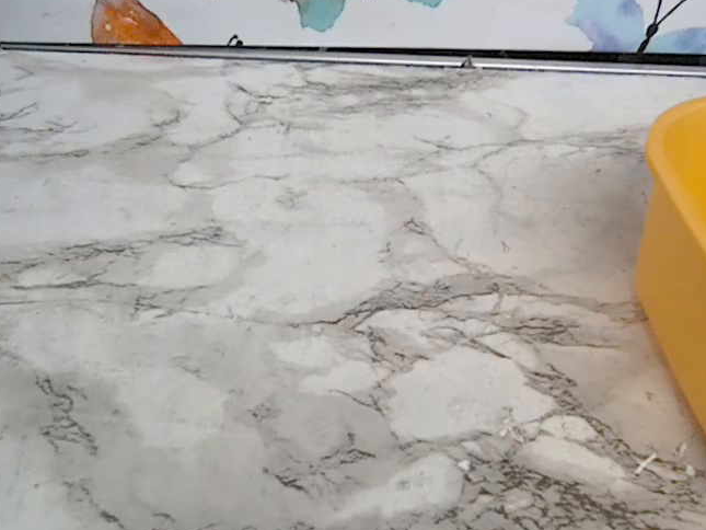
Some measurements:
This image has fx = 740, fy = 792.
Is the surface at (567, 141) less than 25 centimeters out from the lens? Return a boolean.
False
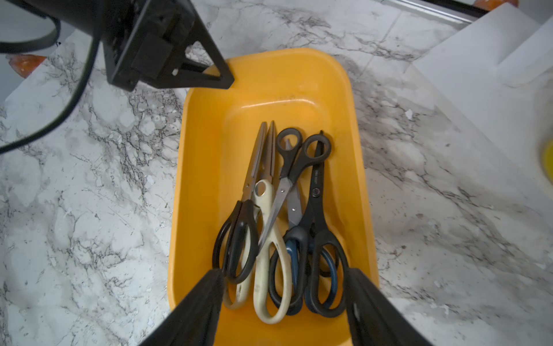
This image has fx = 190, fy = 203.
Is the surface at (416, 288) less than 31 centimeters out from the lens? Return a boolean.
True
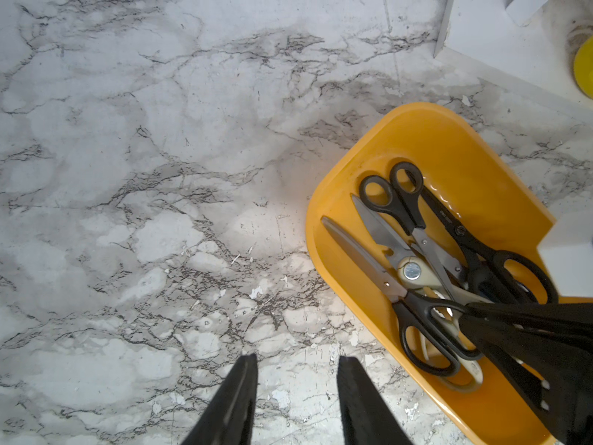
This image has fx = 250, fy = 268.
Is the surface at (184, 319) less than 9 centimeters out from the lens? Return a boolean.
False
